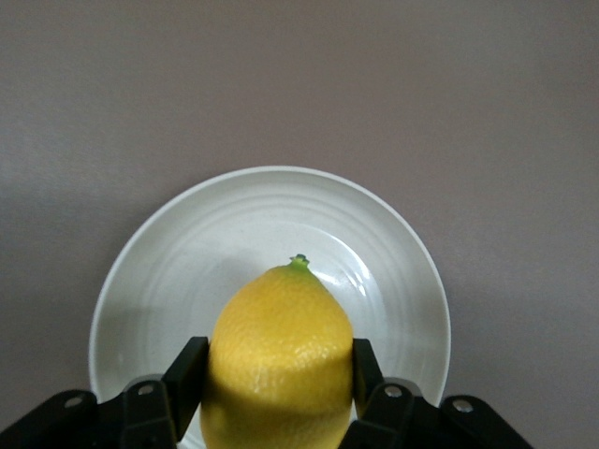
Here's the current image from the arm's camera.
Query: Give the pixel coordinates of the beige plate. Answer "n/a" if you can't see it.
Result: x=168, y=271
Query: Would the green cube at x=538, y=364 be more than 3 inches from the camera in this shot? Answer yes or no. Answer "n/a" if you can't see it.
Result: n/a
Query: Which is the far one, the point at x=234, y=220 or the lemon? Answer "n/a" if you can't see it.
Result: The point at x=234, y=220
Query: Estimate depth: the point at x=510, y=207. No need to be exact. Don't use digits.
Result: Ten inches
